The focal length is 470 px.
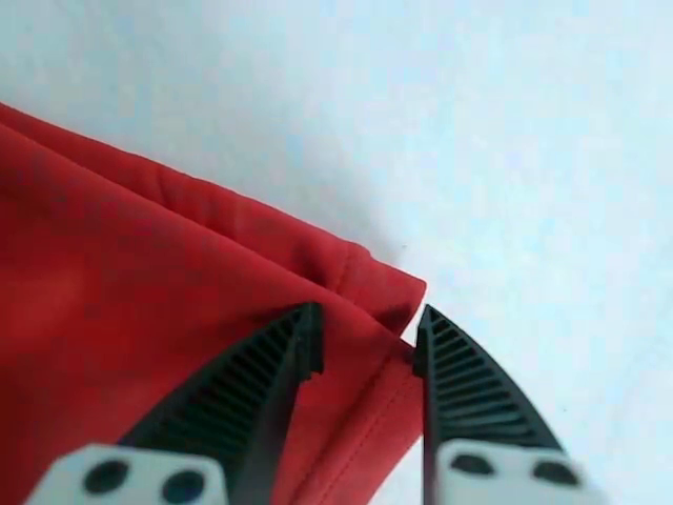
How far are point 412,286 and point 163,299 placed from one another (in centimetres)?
7.2

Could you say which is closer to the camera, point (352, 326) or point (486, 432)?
point (486, 432)

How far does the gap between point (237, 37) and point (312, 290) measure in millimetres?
76

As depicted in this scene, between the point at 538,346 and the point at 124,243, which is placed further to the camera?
the point at 538,346

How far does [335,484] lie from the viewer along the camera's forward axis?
0.14 meters

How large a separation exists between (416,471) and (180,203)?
11.5 centimetres

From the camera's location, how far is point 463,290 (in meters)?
0.16

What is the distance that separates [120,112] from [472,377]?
0.12m

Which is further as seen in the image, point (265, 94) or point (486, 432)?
point (265, 94)

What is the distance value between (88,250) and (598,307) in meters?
0.16

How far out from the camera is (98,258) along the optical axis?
13.1cm

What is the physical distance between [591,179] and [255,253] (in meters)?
0.11

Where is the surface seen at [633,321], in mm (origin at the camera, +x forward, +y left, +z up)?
(160, -97, -23)

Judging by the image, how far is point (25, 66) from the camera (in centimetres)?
13.2

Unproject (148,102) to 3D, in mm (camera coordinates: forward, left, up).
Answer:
(139, 58, 44)

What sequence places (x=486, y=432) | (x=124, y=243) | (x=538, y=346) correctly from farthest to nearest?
(x=538, y=346) → (x=124, y=243) → (x=486, y=432)

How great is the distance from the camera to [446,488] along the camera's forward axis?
7.1cm

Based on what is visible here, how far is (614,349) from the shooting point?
0.16 m

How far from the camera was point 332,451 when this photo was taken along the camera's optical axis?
0.458ft

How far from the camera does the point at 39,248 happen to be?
0.424 feet

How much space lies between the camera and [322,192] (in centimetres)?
14.8

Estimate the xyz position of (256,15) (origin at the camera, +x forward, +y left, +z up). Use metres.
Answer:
(0.136, 0.026, 0.068)

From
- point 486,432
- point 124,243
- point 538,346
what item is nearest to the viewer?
point 486,432
